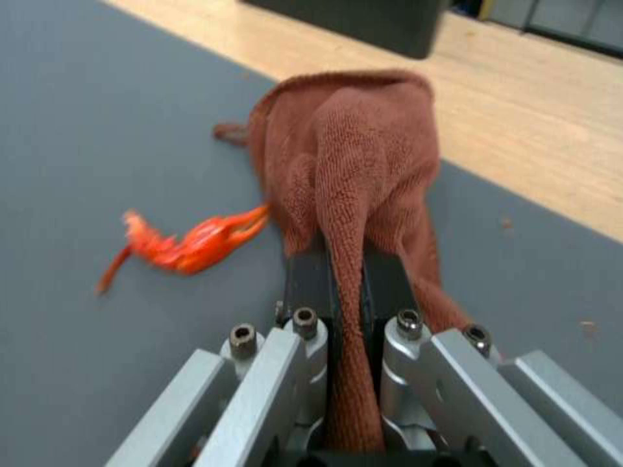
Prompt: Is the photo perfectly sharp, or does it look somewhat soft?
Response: It looks somewhat soft and slightly blurry.

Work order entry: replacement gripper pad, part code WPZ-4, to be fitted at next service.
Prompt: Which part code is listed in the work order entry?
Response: WPZ-4

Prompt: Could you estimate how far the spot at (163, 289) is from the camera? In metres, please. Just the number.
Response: 0.148

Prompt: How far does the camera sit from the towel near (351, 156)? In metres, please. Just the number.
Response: 0.133

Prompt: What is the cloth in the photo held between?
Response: The gripper's fingers

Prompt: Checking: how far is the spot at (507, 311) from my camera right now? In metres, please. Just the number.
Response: 0.153

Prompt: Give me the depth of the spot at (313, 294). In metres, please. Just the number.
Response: 0.101

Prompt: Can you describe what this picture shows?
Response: A metal gripper holds a reddish-brown cloth over a grey surface, with a bright orange-red object shaped like a crayfish claw lying to the left.

